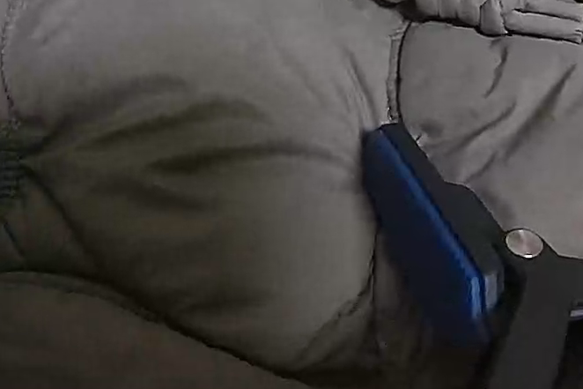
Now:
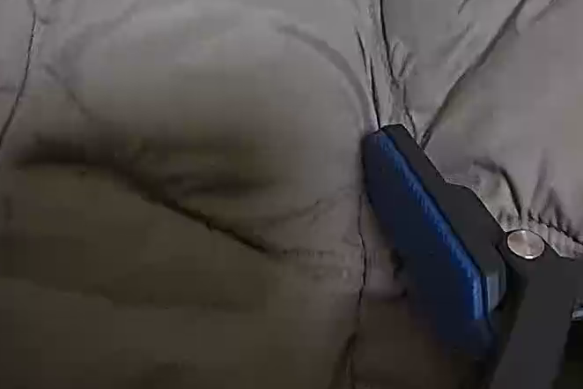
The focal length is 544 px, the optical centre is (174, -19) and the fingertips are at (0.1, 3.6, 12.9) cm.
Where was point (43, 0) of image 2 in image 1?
[20, 94]
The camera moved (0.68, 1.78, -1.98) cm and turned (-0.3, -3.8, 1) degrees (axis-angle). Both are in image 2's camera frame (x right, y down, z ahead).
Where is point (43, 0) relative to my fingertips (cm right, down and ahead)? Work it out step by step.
Match in image 1: (20, 94)
Lens distortion: small
Without the rotation = (20, 94) rotated by (0.3, 3.8, -1) degrees = (60, 92)
Disparity in y = 92 - 0 = 92 px
Pixels from centre = 92 - (-19) = 111 px
Depth = (focal length * move down - pixels from centre * move ahead) / disparity = (544 * 1.78 - 111 * (-1.98)) / 92 = (968.32 - (-219.78)) / 92 = 1188.1 / 92 = 12.9 cm
Right of the camera = (x - centre x) * depth / focal length = (43 - 174) * 12.9 / 544 = -3.1 cm
Down from the camera = (y - centre y) * depth / focal length = (0 - (-19)) * 12.9 / 544 = 0.5 cm
Offset = (right, down, depth) - fingertips = (-3.1, 0.5, 12.9) - (0.1, 3.6, 12.9) = (-3.2, -3.1, 0.0) cm
If I closed now, would that point be between the fingertips? no
